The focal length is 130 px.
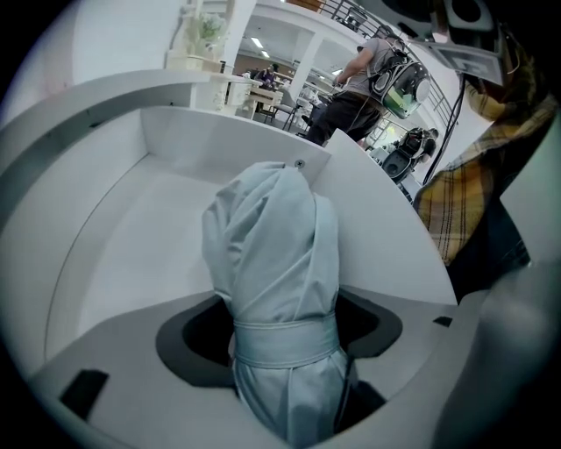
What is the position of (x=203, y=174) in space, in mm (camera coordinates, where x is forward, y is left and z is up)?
(164, 108, 69)

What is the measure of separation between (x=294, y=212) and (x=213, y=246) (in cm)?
6.1

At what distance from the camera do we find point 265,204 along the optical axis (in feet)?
0.271

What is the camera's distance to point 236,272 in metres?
0.079

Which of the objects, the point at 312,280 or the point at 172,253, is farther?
the point at 172,253

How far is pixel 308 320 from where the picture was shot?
0.236 feet

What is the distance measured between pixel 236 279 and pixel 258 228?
0.117 ft

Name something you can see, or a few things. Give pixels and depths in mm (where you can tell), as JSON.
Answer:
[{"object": "drawer", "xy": [131, 255]}, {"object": "folded umbrella", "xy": [272, 255], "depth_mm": 79}]

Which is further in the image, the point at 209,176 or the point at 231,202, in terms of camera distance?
the point at 209,176

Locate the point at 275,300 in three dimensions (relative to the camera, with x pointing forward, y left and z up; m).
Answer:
(0.073, 0.003, -0.045)

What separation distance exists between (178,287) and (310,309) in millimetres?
106

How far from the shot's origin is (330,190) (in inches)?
6.32

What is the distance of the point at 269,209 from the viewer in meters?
0.080

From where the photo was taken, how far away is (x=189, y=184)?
148 mm

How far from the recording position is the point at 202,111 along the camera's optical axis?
0.122 meters

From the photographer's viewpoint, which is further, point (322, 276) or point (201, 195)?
point (201, 195)

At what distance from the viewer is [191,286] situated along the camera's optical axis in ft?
0.308

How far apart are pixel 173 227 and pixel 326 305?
0.505 ft
